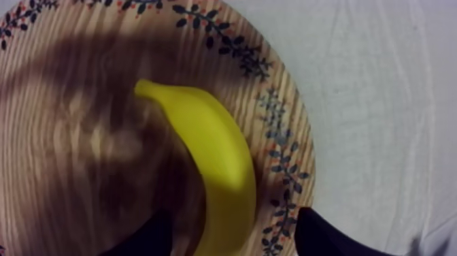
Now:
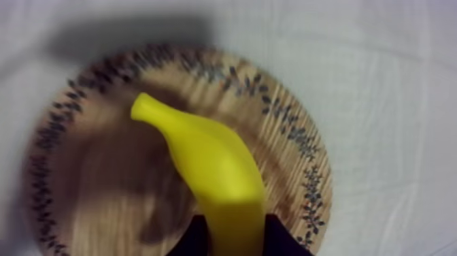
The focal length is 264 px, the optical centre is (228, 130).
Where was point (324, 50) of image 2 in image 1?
out of view
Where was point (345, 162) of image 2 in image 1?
[317, 78]
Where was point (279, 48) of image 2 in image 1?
out of view
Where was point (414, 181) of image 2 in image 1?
[430, 101]
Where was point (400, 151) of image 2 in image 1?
[400, 59]
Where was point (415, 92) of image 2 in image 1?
out of view
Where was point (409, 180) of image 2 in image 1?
[422, 99]
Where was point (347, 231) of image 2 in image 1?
[350, 182]
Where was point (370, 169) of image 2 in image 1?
[361, 86]
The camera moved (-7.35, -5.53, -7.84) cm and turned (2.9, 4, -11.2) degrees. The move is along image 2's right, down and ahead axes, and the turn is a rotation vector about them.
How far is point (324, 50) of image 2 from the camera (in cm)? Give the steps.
Same point in image 1: out of view, so can't triangulate
Estimated depth: about 26.4 cm
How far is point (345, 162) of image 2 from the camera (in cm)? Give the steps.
Same point in image 1: (317, 78)
Lens distortion: too large to triangulate
Estimated depth: about 28.5 cm
